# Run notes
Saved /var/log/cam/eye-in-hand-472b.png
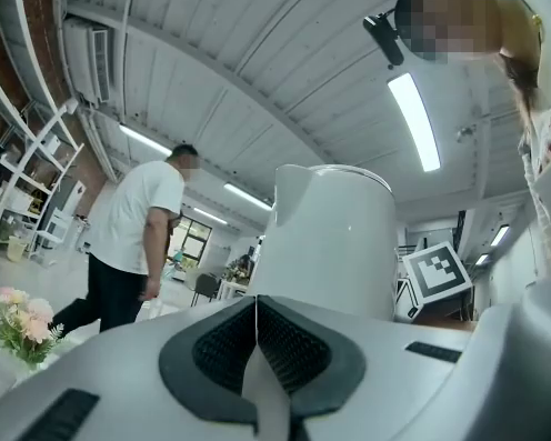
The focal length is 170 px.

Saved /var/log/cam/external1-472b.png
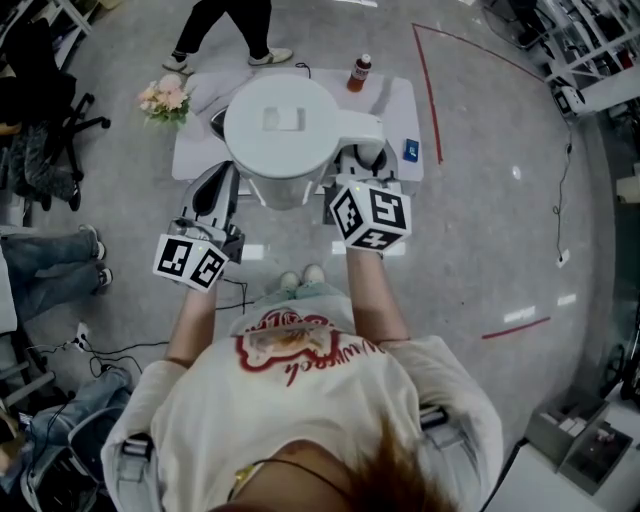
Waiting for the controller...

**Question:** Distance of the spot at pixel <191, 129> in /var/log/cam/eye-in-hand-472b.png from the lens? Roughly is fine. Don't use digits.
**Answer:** two hundred forty-nine centimetres

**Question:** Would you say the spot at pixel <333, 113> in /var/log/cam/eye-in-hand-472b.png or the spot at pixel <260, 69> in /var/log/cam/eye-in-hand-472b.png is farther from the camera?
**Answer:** the spot at pixel <333, 113> in /var/log/cam/eye-in-hand-472b.png

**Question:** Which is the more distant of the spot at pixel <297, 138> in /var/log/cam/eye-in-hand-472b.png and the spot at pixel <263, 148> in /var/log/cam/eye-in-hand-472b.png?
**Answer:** the spot at pixel <263, 148> in /var/log/cam/eye-in-hand-472b.png

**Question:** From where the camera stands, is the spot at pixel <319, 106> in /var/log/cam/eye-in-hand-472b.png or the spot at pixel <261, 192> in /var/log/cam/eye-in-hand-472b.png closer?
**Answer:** the spot at pixel <319, 106> in /var/log/cam/eye-in-hand-472b.png

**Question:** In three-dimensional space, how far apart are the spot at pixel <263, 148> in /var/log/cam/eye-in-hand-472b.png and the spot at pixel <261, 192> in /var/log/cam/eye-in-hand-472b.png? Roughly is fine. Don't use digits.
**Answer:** one hundred forty-five centimetres

